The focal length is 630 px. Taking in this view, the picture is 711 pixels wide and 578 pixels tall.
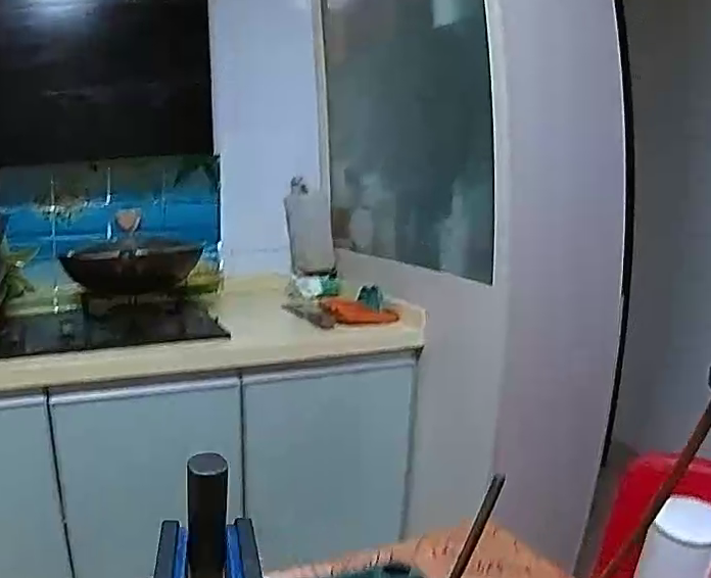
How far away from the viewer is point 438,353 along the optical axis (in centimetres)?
127.5

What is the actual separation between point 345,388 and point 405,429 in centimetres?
18.5

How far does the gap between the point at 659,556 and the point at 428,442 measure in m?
0.61

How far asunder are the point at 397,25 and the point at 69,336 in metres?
0.99

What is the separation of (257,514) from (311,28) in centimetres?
132.0

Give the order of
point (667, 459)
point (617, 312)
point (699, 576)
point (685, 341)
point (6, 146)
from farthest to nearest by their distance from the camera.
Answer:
point (685, 341) > point (6, 146) > point (617, 312) > point (667, 459) > point (699, 576)

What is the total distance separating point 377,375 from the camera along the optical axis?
130.9 centimetres

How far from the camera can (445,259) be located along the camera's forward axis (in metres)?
1.26

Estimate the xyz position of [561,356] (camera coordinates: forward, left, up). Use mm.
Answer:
(1149, -394, -114)

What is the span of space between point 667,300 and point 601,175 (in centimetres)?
138.1

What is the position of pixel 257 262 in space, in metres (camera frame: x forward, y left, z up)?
(1.756, 0.271, 0.074)

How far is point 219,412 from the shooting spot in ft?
3.85

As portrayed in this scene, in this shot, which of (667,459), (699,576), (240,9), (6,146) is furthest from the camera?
(240,9)

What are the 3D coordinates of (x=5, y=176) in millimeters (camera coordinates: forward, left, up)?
(1419, 869, 318)

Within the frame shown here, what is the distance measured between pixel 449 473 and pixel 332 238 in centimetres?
77.4

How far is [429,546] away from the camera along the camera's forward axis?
2.282 ft

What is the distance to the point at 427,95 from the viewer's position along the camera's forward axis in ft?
4.13

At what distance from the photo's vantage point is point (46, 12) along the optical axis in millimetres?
1301

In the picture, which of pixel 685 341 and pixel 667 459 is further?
pixel 685 341

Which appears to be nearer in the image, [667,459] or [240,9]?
[667,459]

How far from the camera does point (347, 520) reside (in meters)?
1.34

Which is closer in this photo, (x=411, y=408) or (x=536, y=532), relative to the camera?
(x=536, y=532)

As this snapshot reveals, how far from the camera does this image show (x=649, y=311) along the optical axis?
235.6 cm
